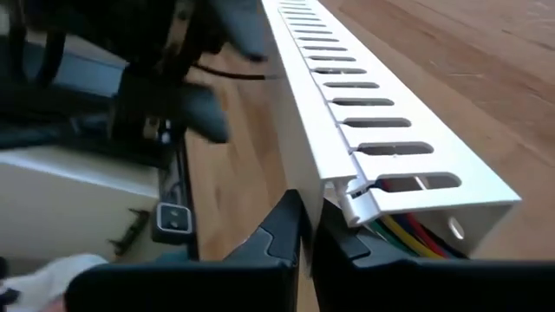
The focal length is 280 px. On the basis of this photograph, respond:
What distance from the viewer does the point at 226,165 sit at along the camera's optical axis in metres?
0.379

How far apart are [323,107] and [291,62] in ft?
0.094

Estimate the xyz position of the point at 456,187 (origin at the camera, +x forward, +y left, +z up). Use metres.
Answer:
(0.071, -0.046, -0.008)

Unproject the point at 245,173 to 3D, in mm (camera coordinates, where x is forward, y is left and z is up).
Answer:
(339, 38, -20)

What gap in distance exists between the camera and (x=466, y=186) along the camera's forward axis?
0.235 feet

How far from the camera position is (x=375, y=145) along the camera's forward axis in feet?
0.262

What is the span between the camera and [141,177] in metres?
3.172

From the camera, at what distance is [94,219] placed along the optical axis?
2.915 m

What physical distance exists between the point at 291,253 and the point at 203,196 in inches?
14.09

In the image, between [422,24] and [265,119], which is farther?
[265,119]

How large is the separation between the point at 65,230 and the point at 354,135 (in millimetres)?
3579

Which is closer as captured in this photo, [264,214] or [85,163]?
[264,214]

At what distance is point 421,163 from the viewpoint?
76 millimetres

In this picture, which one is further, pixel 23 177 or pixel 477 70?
pixel 23 177

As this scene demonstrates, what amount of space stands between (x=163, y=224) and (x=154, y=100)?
23.8cm

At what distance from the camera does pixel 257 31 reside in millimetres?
132

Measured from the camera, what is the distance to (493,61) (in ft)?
0.578

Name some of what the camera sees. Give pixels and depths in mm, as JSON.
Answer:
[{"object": "strip", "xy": [305, 177], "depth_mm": 87}]
